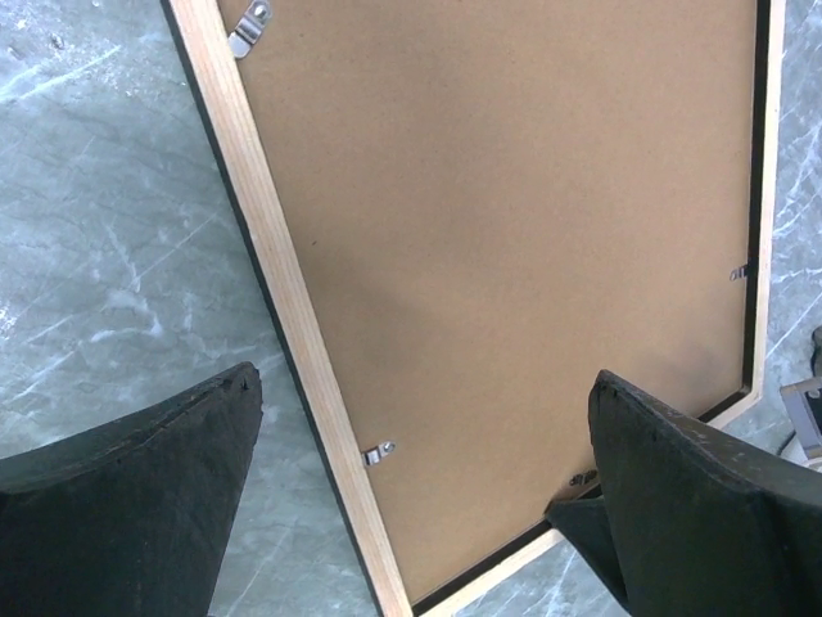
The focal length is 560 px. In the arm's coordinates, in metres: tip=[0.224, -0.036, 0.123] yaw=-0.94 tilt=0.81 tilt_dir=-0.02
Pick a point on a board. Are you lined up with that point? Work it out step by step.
Board: at (509, 192)
Going straight down, the gripper lands at: (301, 295)
Error right in the image ≈ 0.108 m
Error up in the image ≈ 0.041 m
Image right, in the arm's axes = (cos(yaw), sin(yaw)) = (cos(-0.94), sin(-0.94)) = (0.590, -0.808)
Image up, in the arm's axes = (-sin(yaw), cos(yaw)) = (0.808, 0.590)
Move = error right · image right + error up · image up = 0.108 · (0.590, -0.808) + 0.041 · (0.808, 0.590) = (0.097, -0.063) m
Target = tip + move = (0.224, -0.036) + (0.097, -0.063) = (0.321, -0.099) m
Length of the move = √(0.097² + (-0.063)²) = 0.116 m
Lined up (within 0.02 m)? 0.116 ≥ 0.02, so no
